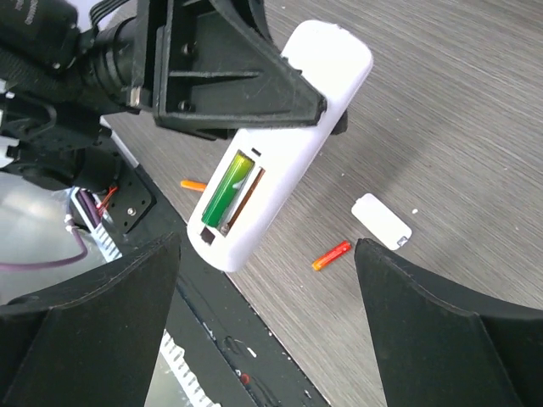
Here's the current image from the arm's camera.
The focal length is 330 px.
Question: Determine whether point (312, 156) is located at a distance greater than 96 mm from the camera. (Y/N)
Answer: Y

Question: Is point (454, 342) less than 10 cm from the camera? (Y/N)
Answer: Y

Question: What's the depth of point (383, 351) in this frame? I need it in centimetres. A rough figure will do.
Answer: Looks like 11 cm.

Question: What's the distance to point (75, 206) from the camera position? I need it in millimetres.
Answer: It's about 510 mm away.

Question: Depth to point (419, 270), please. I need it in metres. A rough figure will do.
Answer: 0.10 m from the camera.

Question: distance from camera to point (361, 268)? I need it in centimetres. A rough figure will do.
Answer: 14 cm or so.

